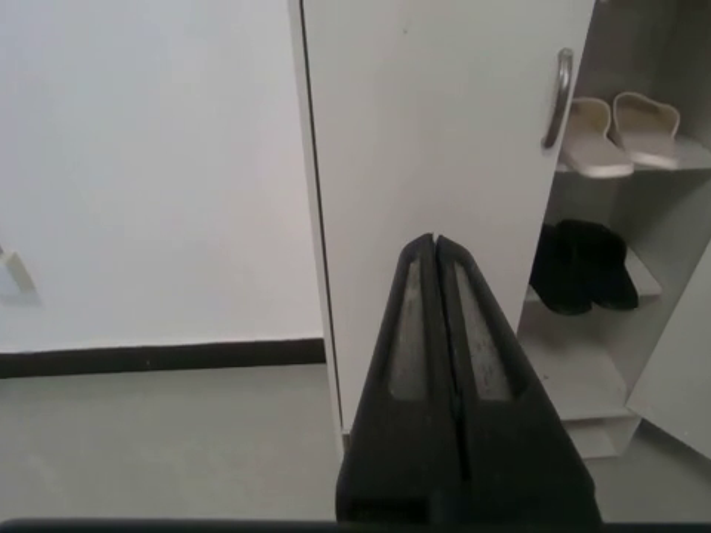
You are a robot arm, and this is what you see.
Question: How much farther than the surface at [476, 188] is the surface at [58, 31] from the camera in inches?
Answer: roughly 6.4 inches

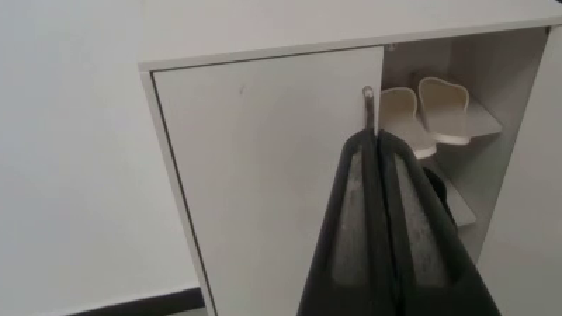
Question: How much farther than the surface at [273, 56] is the surface at [215, 311] from the camera in inches?
Answer: roughly 8.2 inches

